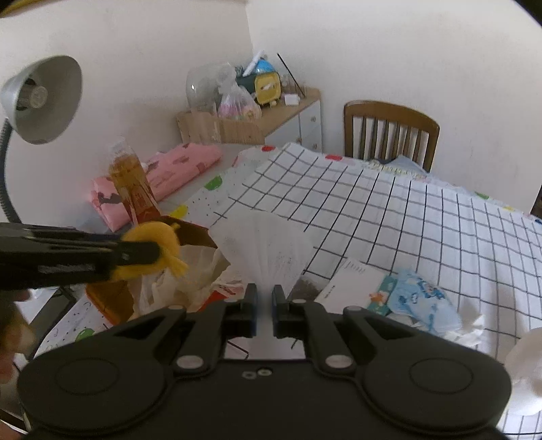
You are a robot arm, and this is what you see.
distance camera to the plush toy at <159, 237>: 206 millimetres
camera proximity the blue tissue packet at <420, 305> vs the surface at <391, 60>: The blue tissue packet at <420, 305>
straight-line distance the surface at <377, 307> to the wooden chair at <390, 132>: 1015 millimetres
